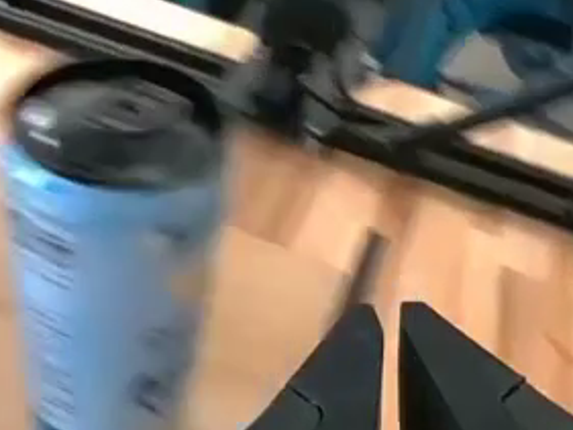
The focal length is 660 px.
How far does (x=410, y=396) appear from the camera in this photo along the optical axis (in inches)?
3.36

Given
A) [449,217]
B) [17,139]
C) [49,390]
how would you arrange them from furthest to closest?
[449,217], [49,390], [17,139]

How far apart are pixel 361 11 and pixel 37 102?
0.488 metres

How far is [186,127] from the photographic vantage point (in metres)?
0.163

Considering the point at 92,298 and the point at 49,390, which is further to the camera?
the point at 49,390

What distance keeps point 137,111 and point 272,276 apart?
201 mm

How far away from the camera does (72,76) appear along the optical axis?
0.174 m

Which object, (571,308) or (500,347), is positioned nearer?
(500,347)

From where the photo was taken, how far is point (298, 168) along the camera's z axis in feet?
2.203

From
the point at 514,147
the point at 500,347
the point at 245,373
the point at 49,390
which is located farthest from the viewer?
the point at 514,147

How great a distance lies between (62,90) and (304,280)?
0.212 metres

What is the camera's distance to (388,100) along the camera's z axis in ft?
2.552

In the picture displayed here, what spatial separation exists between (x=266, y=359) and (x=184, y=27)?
59.5cm

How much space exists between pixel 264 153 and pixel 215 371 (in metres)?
0.399

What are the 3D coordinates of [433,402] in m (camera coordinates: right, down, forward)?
(0.017, 0.022, 0.075)

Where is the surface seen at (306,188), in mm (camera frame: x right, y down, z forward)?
(21, -26, 648)

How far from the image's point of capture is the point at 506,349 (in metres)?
0.540

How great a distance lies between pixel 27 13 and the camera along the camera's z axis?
30.02 inches

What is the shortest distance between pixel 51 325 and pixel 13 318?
0.439 ft

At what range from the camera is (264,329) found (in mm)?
326

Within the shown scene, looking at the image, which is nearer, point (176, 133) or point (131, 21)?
point (176, 133)

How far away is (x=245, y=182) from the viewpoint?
637mm

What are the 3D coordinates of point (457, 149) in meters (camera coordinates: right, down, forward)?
(0.187, -0.071, 0.710)
